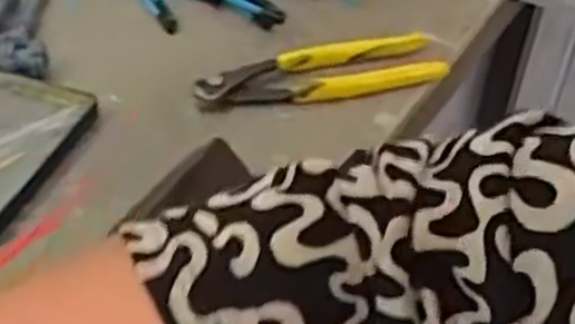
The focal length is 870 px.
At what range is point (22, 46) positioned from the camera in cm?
55.7

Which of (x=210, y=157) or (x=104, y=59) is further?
(x=104, y=59)

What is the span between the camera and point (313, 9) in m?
0.639

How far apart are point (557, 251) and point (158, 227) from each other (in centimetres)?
12.3

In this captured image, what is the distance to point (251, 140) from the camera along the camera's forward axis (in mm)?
544

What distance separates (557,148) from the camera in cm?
26.3

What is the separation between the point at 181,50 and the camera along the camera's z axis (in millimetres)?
594

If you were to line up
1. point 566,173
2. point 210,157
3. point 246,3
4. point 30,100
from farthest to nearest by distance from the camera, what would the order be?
point 246,3, point 30,100, point 210,157, point 566,173

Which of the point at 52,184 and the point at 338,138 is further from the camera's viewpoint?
the point at 338,138

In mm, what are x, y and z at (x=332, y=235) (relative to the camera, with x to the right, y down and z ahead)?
(14, 23, 272)

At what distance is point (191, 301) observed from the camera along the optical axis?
26.5 centimetres

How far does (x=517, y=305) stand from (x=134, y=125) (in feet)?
1.072

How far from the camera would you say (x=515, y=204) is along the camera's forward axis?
0.838 ft

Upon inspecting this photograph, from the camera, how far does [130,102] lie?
1.780 ft

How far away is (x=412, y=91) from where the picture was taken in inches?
21.96

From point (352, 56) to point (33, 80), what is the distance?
206 mm

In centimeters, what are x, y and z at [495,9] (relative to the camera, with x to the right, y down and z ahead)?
(15.5, -11.4, 65.5)

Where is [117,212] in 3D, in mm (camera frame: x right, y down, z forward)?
(-95, 28, 485)

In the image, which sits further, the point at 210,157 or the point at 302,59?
the point at 302,59

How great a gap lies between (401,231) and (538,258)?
4.1 centimetres

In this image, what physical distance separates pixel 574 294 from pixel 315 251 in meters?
0.077

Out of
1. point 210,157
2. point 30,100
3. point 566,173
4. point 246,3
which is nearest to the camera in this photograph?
point 566,173

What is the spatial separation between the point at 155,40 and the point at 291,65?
0.102m
